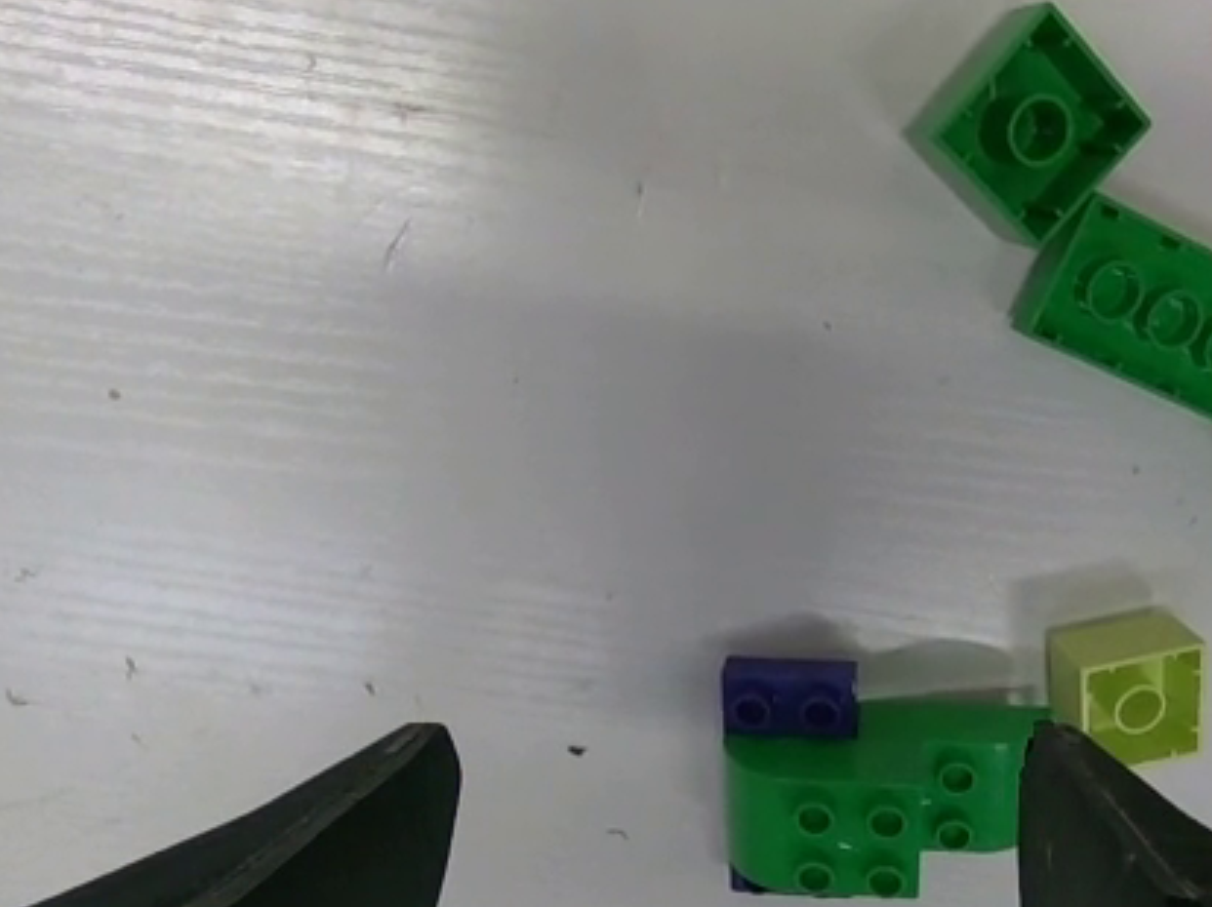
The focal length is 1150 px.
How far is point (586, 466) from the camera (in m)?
0.253
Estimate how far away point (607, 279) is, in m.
0.237
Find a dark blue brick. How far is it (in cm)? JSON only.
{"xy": [777, 697], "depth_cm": 26.8}
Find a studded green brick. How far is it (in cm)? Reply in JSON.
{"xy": [1029, 127], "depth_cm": 21.9}
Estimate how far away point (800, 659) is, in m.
0.275
